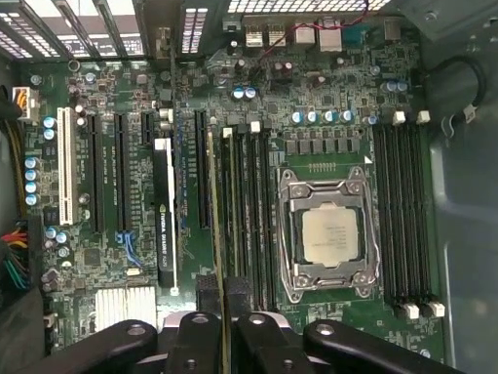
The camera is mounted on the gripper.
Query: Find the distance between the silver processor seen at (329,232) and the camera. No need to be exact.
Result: about 30cm
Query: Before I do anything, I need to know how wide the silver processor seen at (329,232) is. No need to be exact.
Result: about 4cm
